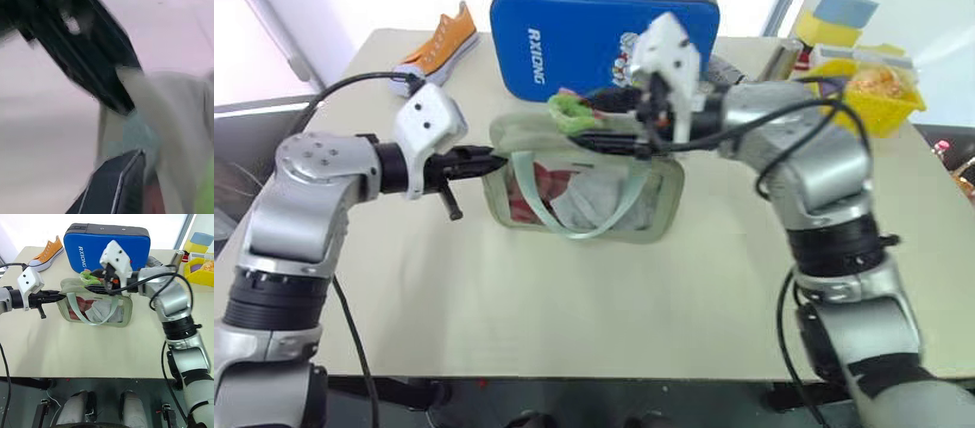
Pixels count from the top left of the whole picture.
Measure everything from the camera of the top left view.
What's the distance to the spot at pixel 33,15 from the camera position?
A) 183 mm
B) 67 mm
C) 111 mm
A
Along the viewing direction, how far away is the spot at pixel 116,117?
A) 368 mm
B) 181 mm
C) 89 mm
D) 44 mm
B
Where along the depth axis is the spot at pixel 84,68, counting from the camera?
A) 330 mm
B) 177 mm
B
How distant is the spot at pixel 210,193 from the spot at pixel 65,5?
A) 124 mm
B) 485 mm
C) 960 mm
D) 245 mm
A
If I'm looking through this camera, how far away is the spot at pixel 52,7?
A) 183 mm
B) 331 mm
A
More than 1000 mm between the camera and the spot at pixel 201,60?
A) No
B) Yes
A
